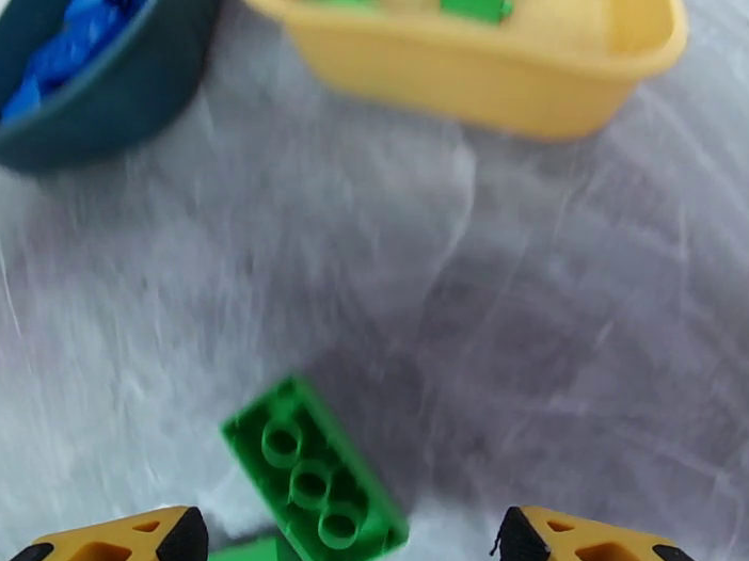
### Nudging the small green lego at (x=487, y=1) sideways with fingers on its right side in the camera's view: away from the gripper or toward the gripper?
toward the gripper

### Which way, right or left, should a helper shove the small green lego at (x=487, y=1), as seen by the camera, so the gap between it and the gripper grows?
right

